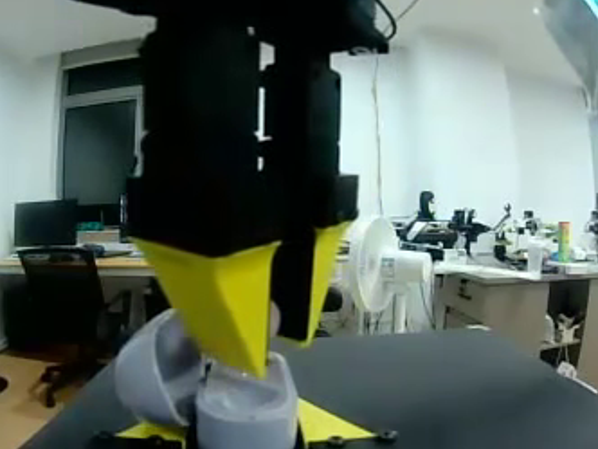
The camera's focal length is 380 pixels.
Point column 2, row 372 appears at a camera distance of 177.6 centimetres.
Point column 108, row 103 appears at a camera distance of 289.5 centimetres.
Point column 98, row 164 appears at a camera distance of 289.9 centimetres.
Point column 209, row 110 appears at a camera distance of 6.7 centimetres.
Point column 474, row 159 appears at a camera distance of 271.6 centimetres.
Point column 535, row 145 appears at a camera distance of 278.2 centimetres.
